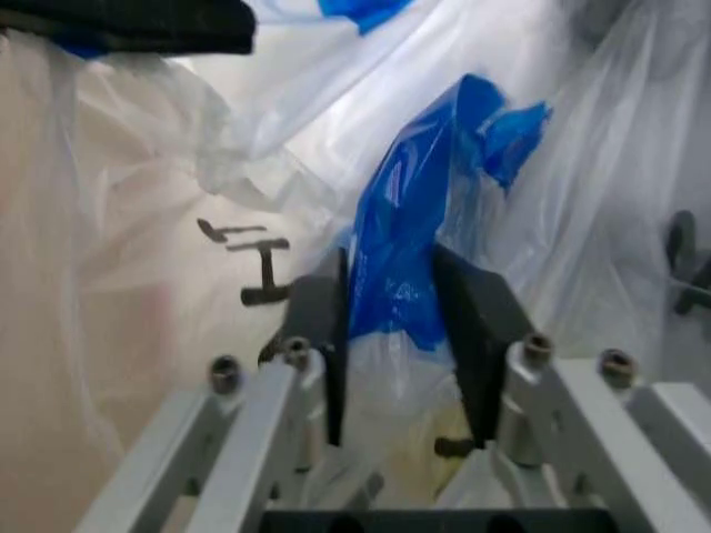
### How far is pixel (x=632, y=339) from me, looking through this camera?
184 millimeters

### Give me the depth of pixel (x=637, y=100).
169 millimeters

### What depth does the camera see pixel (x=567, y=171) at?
180 millimeters

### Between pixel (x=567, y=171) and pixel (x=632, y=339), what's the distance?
74 millimeters

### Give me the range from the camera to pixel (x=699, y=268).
164 millimeters

